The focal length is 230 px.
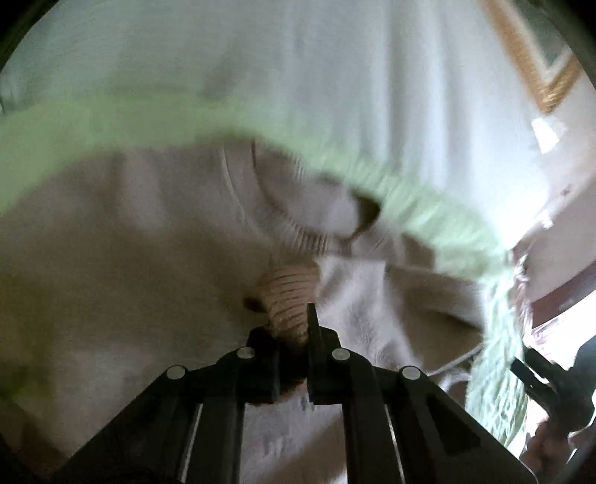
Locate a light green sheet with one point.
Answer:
(93, 123)

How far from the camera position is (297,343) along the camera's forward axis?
93 millimetres

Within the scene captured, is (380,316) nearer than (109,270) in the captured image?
No

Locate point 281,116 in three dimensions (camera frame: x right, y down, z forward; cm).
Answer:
(-1.2, -12.4, 18.9)

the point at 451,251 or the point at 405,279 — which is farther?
the point at 451,251

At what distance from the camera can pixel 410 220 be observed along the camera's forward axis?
0.295m

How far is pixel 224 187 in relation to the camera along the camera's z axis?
7.95 inches

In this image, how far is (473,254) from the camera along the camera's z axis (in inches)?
14.77

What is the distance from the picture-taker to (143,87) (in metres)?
0.140

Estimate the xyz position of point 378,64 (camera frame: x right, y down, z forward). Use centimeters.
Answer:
(7.0, -15.5, 13.6)

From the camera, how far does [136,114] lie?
5.45 inches

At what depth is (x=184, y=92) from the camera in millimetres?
154

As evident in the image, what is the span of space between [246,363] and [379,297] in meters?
0.160

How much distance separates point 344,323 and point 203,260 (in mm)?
129

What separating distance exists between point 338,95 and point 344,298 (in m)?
0.177

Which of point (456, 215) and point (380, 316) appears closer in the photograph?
point (380, 316)

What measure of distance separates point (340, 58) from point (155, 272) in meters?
0.230

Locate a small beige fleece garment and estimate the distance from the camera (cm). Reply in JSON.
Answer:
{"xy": [130, 238], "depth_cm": 16.0}

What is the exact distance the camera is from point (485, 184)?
27.2cm
